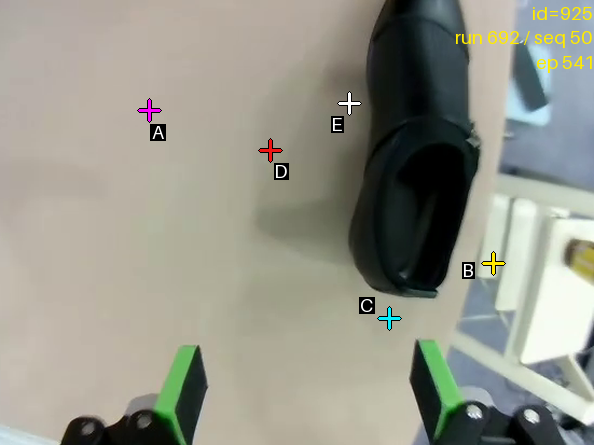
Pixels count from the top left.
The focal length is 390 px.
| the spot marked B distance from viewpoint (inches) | 45.2 |
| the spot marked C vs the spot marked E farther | spot marked C |
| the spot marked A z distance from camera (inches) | 11.5 |
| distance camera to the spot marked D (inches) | 12.3 |
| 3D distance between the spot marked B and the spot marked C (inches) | 37.6 |
